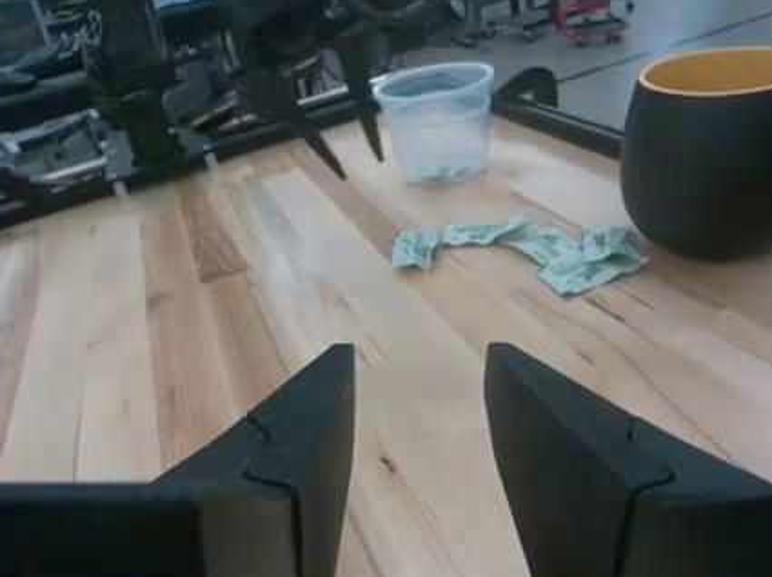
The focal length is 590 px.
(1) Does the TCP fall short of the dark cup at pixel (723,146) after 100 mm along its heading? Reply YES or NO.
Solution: YES
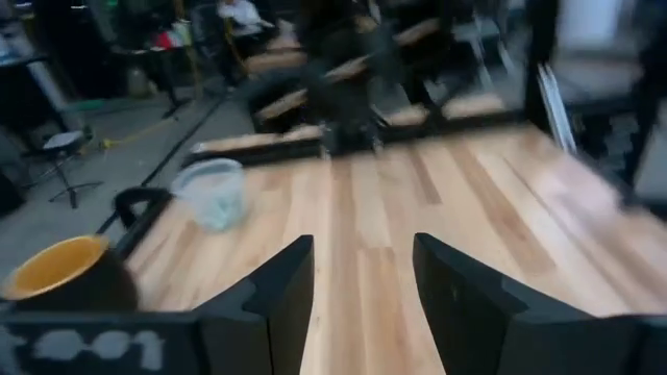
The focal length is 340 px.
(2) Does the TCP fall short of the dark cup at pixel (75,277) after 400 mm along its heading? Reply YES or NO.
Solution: NO
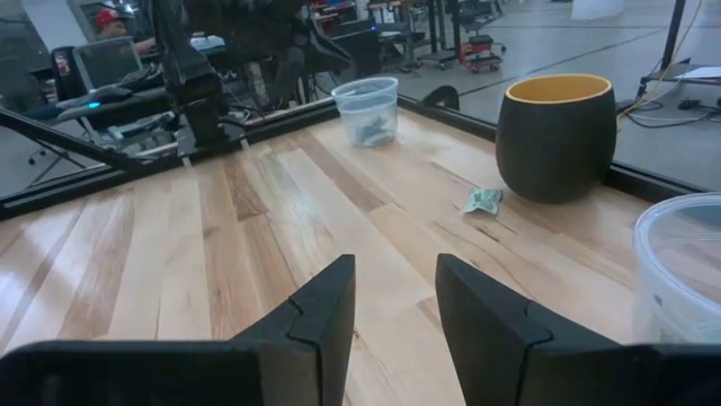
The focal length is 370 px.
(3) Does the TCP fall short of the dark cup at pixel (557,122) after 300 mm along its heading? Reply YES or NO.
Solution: NO
